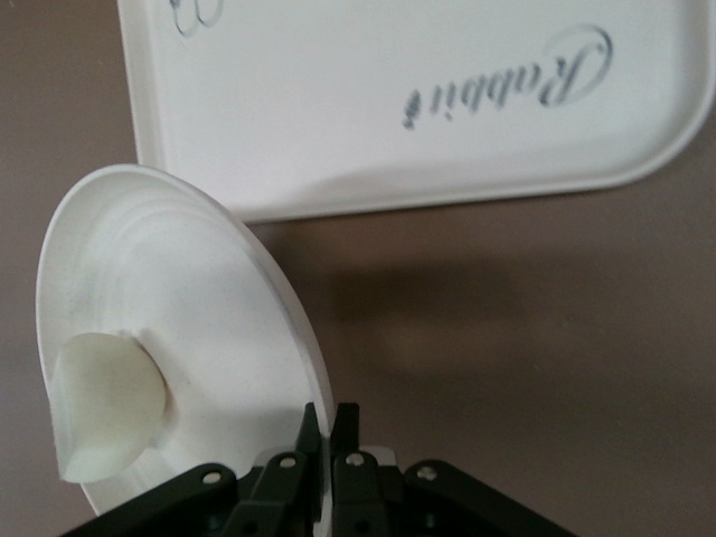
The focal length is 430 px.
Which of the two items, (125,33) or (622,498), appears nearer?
(622,498)

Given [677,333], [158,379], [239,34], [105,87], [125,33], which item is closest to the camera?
[677,333]

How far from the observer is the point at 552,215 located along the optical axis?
182 millimetres

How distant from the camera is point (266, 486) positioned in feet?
0.349

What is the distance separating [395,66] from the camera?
0.664 ft

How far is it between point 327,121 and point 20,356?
0.434 metres

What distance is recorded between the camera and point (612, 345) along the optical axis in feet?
0.583

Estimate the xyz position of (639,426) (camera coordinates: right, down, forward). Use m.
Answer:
(0.115, 0.065, 0.177)

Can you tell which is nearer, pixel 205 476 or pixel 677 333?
pixel 205 476

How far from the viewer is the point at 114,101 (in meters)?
0.312

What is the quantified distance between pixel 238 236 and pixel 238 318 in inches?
1.62

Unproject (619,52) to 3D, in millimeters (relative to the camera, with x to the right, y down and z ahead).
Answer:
(97, -82, 161)

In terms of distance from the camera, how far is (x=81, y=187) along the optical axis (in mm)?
180

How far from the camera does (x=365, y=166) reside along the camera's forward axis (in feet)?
0.710

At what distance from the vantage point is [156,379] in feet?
0.674

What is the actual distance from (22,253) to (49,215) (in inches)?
2.75

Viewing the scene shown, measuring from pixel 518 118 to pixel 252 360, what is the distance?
0.149 m
